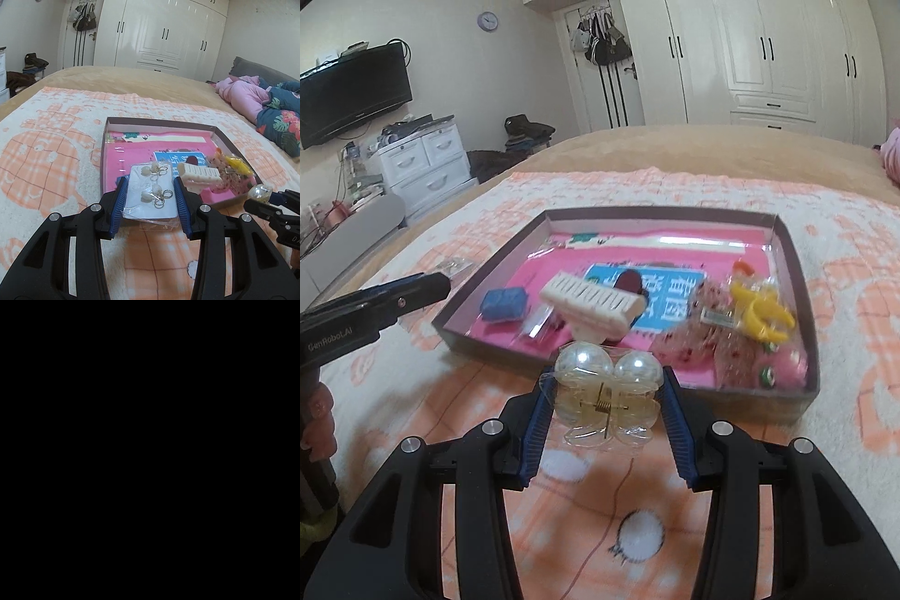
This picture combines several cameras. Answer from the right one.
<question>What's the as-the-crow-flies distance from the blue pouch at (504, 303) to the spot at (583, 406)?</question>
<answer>Approximately 17.5 cm</answer>
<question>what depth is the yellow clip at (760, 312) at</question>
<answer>Approximately 16.1 cm</answer>
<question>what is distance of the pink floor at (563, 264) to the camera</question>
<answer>Approximately 32.5 cm</answer>
